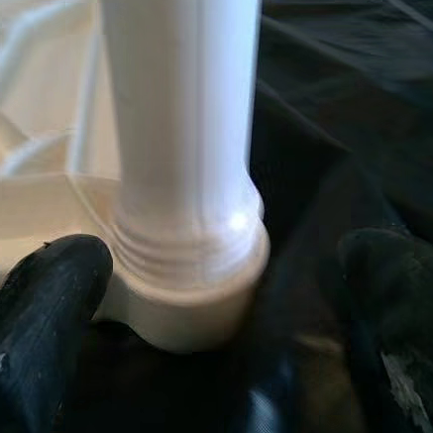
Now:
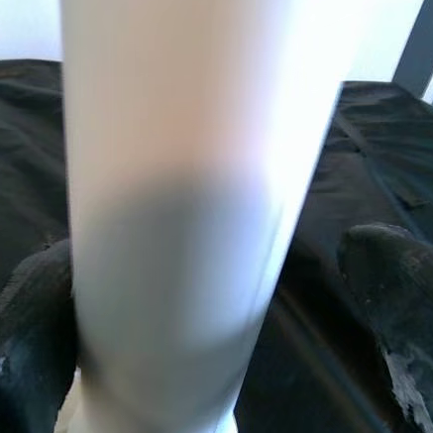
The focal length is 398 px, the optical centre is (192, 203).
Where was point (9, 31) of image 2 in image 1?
out of view
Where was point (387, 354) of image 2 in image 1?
on the gripper
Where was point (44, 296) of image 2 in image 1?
on the gripper
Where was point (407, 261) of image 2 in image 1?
on the gripper
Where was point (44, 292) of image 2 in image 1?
on the gripper
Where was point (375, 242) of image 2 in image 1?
on the gripper
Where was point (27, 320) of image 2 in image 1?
on the gripper
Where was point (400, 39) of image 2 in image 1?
out of view
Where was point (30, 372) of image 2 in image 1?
on the gripper
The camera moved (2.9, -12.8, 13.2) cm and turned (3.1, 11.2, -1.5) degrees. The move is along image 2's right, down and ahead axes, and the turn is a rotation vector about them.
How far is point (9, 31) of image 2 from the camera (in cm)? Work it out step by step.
Same point in image 1: out of view, so can't triangulate
Depth by eye ≈ 45.6 cm
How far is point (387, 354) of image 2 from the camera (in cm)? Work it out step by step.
Same point in image 1: it moves with the camera, so can't triangulate
Depth by eye ≈ 7.6 cm
